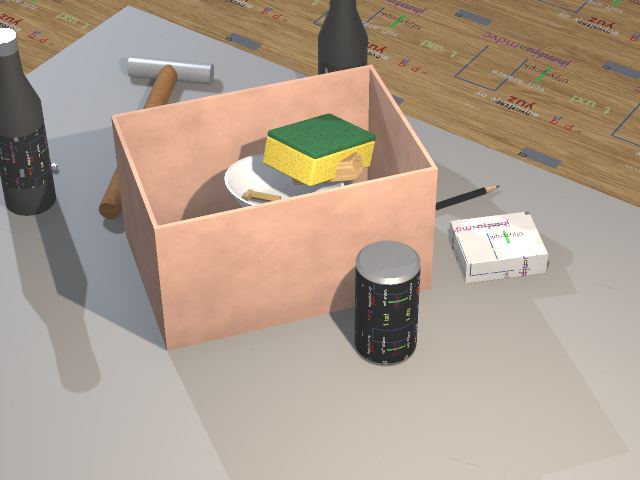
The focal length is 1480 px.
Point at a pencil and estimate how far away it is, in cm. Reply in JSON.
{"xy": [464, 197], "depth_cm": 175.2}
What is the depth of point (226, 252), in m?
1.511
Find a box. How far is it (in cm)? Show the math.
Position in the image: (498, 247)
Opposite edges: (454, 252), (542, 241)
Size in pixels = sqrt((542 - 454)**2 + (252 - 241)**2) = 89 px
True size ~ 9.8 cm
Distance = focal length * true size / size in pixels = 1480 * 9.8 / 89 = 163.0 cm
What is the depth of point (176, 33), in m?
2.033
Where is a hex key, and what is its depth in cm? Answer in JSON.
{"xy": [260, 196], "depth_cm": 160.1}
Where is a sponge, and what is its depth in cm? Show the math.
Position in the image: (316, 148)
Opposite edges: (267, 164), (374, 134)
Size in pixels = sqrt((374 - 267)**2 + (164 - 134)**2) = 111 px
True size ~ 12.7 cm
Distance = focal length * true size / size in pixels = 1480 * 12.7 / 111 = 169.3 cm
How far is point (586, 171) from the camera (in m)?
2.981
